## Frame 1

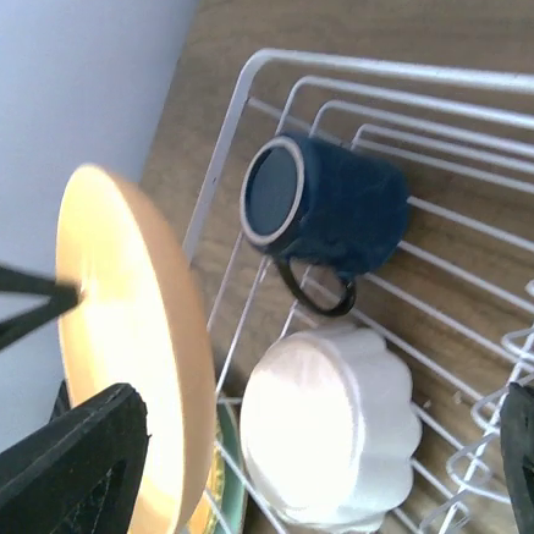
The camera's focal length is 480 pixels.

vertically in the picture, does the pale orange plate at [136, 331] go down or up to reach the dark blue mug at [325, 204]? up
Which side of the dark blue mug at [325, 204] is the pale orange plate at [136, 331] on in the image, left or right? left
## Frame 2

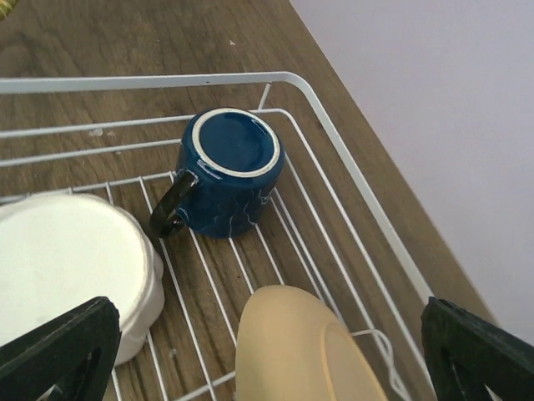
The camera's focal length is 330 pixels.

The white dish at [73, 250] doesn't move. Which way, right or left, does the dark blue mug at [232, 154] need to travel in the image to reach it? left
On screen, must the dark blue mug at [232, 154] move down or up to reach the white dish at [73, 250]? down
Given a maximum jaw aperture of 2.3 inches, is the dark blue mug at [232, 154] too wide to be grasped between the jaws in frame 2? Yep
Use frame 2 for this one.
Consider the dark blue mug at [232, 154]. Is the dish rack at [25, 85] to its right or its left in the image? left
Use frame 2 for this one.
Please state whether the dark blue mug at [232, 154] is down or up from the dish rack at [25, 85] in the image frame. down
